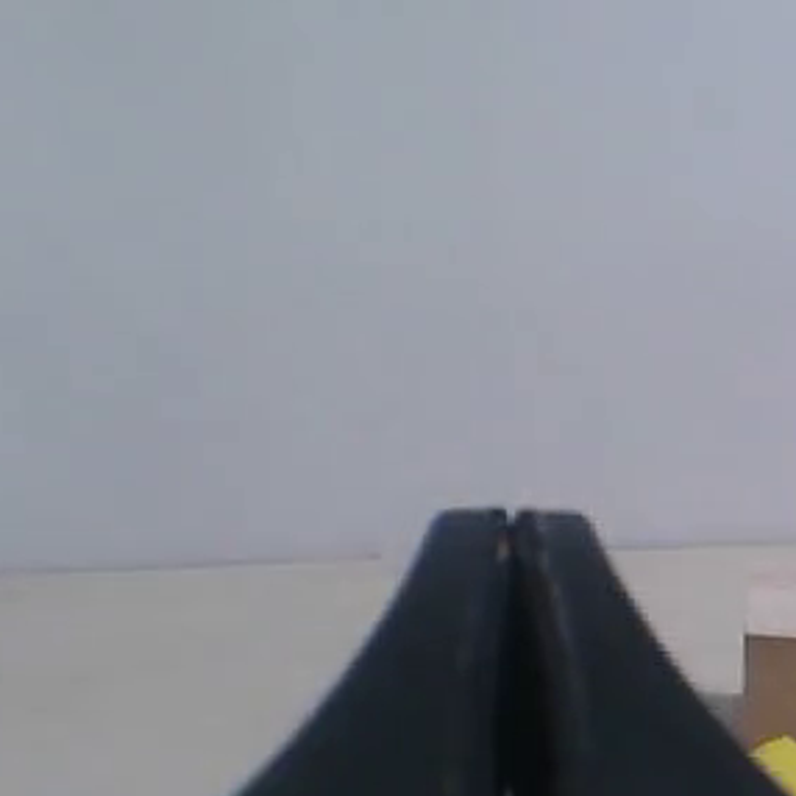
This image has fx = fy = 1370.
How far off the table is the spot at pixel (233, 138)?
22.2 cm
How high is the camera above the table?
32.2 cm
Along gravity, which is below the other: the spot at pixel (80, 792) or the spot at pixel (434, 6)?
the spot at pixel (80, 792)
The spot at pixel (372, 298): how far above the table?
13.9 cm
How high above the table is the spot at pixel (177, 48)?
26.5 cm
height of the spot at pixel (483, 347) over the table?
11.1 cm
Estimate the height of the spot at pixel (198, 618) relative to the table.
0.0 cm
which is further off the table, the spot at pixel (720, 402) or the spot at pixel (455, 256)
the spot at pixel (455, 256)
